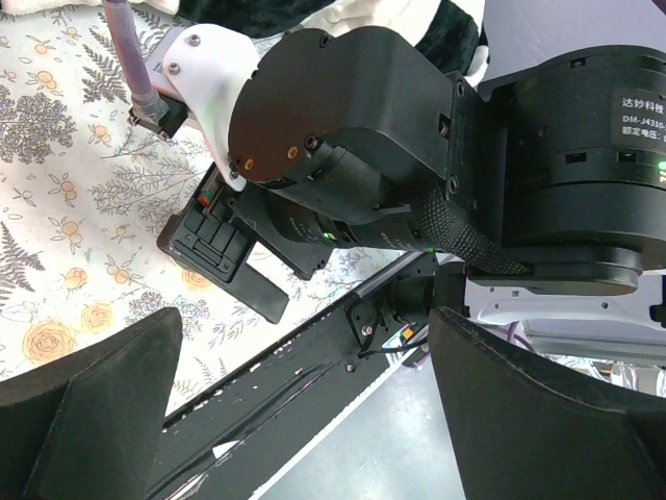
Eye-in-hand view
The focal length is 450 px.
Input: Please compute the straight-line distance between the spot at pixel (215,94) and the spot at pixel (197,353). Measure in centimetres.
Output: ~30.8 cm
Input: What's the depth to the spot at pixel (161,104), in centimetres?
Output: ~20.4 cm
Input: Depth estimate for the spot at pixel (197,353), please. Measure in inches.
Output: ~17.6 in
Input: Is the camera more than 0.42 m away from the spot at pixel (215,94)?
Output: no
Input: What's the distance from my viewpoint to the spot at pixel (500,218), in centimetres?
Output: ~17.0 cm
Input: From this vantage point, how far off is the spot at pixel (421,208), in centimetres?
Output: ~16.2 cm
